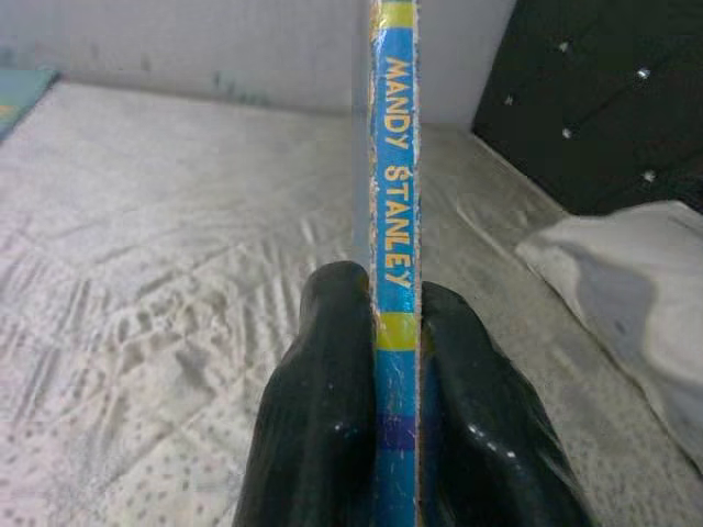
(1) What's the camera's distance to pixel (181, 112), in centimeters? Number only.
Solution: 111.7
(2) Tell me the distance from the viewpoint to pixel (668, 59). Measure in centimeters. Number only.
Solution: 90.1
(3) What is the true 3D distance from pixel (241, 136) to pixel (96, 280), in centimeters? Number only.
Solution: 58.5
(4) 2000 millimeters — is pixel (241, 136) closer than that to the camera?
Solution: yep
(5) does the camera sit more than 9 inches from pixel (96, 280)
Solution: yep
